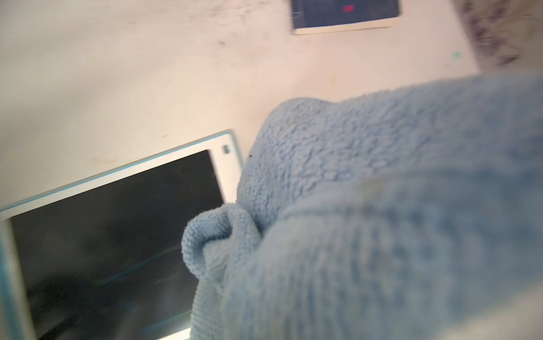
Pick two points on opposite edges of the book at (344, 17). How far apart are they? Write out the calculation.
Actual size ≈ 13.5 cm
Endpoints: (292, 17), (398, 17)
Apparent size = 398 - 292 = 106 px
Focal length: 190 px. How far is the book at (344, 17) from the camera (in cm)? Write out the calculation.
Distance from the camera = focal length · actual size / apparent size = 190 · 13.5 / 106 = 24.2 cm
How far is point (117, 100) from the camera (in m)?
0.222
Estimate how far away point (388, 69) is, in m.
0.238
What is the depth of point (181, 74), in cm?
22.9
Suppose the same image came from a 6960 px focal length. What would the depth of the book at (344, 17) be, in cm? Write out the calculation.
Distance from the camera = focal length · actual size / apparent size = 6960 · 13.5 / 106 = 886.4 cm
